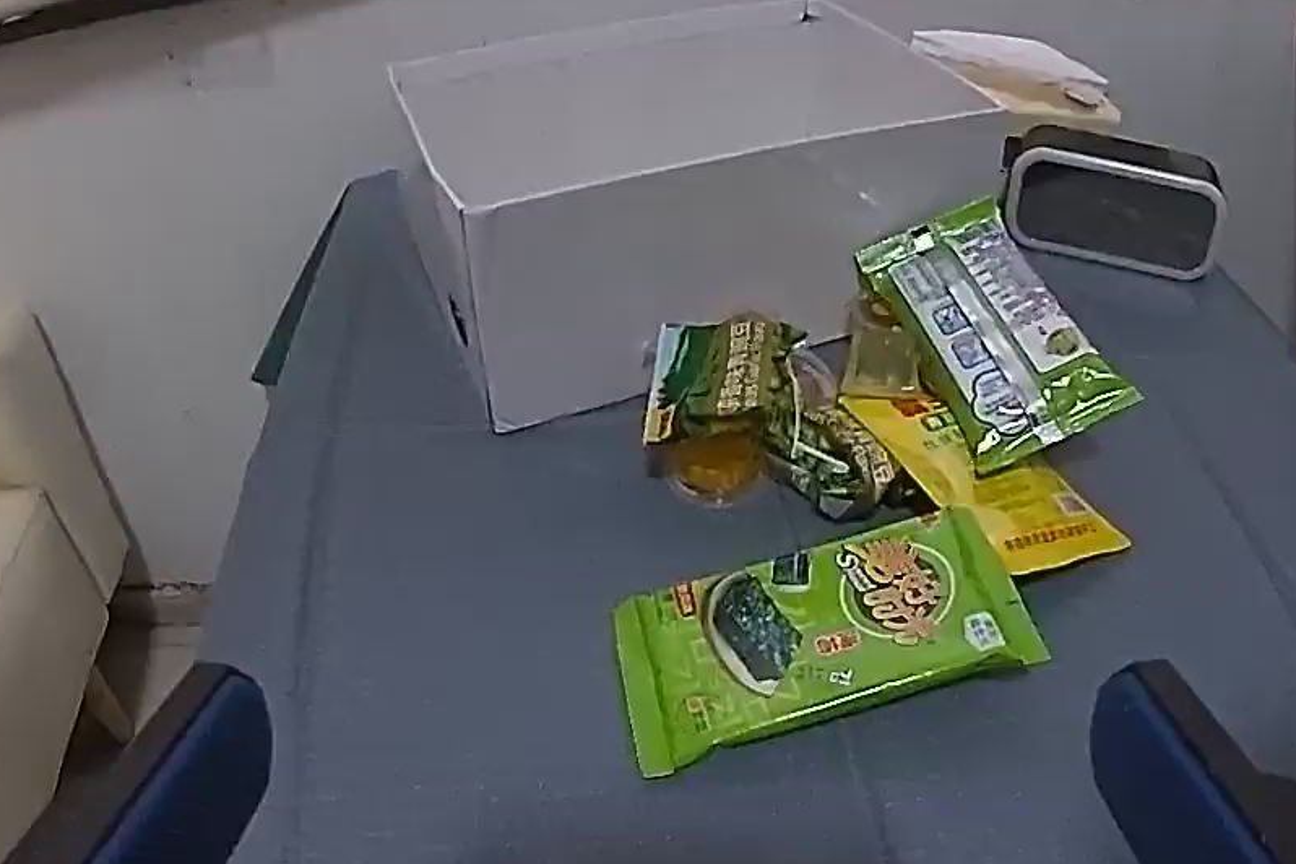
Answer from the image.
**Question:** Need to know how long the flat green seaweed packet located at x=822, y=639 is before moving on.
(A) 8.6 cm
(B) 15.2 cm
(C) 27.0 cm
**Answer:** B

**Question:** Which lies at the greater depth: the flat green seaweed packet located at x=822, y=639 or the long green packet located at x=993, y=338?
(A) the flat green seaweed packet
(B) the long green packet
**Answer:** B

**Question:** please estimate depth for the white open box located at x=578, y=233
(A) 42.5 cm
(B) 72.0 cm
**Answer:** A

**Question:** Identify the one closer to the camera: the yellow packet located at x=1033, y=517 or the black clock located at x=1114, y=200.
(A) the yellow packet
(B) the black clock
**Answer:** A

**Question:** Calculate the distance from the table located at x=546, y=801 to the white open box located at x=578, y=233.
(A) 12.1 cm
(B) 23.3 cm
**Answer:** B

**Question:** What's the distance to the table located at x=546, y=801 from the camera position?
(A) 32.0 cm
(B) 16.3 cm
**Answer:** A

